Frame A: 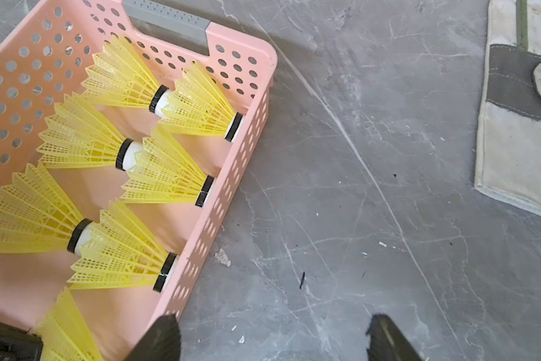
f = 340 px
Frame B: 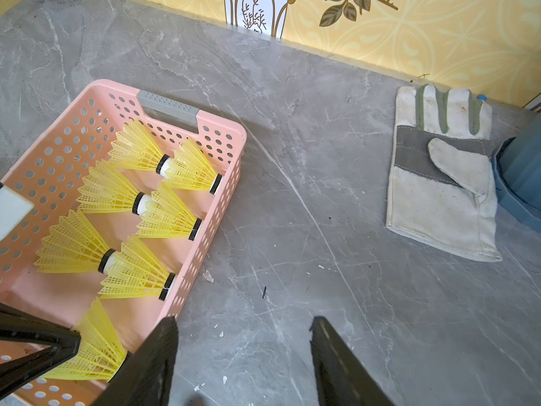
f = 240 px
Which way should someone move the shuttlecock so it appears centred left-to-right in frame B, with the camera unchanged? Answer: Right.
